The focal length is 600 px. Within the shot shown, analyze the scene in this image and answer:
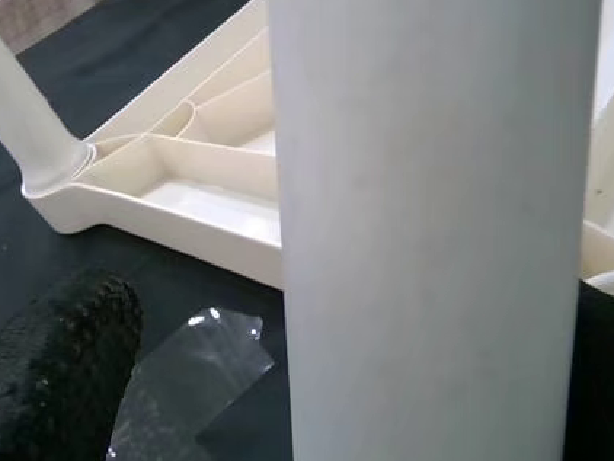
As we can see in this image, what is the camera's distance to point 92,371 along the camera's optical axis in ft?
0.247

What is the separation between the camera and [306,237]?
0.227 feet

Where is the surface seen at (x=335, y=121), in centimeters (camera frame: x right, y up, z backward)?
(0.3, 1.2, -6.4)

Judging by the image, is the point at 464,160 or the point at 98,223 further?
the point at 98,223

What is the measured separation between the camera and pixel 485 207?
62 mm

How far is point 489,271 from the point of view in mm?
63

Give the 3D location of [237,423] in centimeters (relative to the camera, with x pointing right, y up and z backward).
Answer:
(-2.8, -7.8, -23.6)

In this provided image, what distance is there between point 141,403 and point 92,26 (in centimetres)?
61.3

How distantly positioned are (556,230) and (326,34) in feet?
0.106

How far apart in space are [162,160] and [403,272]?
1.120 ft

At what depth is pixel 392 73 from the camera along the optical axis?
2.40 inches

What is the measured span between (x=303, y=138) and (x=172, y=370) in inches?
8.81

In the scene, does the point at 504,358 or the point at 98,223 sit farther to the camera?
the point at 98,223

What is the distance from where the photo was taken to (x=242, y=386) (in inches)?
9.81

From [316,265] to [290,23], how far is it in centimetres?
2.8

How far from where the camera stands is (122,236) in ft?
1.196

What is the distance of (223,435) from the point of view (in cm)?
23.4

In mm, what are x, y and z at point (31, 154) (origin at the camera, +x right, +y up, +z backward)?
(-178, 49, -368)

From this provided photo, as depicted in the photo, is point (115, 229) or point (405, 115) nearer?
point (405, 115)

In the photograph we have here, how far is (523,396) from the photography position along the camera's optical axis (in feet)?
0.222
